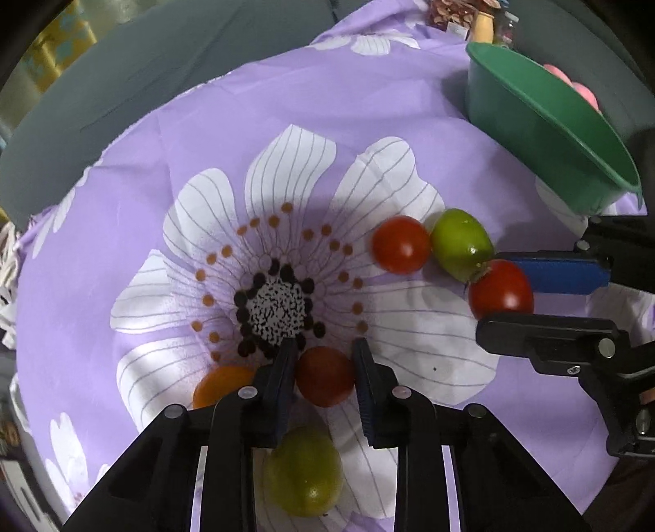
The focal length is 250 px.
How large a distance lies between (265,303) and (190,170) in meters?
0.138

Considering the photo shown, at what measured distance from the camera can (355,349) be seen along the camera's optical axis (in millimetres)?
109

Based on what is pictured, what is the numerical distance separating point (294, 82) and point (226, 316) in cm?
26.1

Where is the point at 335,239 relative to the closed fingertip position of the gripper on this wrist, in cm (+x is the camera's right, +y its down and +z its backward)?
(0.5, -5.7, -0.3)

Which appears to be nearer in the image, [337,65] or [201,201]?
[201,201]

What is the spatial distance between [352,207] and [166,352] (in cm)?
12.6

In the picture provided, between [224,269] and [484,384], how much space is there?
150mm

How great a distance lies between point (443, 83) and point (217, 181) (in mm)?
247

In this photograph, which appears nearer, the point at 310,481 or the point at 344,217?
the point at 310,481

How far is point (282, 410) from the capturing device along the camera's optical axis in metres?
0.077

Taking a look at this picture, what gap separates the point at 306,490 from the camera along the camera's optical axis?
0.077 metres

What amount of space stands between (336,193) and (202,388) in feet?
0.382

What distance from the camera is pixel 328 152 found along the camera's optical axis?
13.7cm

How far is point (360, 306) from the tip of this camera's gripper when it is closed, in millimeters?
28

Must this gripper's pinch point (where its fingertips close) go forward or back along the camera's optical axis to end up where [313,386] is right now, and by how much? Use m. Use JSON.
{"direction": "back", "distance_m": 0.028}

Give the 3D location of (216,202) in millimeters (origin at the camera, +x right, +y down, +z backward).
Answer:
(-67, -48, -139)

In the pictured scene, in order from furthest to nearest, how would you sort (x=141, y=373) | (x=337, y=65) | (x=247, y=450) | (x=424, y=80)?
(x=337, y=65) > (x=424, y=80) > (x=141, y=373) > (x=247, y=450)

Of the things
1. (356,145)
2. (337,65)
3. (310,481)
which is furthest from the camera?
(337,65)

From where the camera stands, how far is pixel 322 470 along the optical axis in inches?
3.25

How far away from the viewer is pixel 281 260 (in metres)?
0.125

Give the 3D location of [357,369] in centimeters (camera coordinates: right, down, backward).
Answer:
(1.3, 3.6, -9.7)

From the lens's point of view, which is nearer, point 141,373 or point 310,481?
point 310,481

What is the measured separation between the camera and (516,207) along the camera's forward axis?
12.4 centimetres

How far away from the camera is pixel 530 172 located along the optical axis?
120mm

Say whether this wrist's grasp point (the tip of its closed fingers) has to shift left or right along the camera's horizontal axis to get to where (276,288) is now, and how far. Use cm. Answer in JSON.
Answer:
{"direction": "left", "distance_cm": 2.5}

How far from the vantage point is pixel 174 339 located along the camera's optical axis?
111mm

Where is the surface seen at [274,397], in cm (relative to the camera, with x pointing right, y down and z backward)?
(-1.7, 3.9, -7.7)
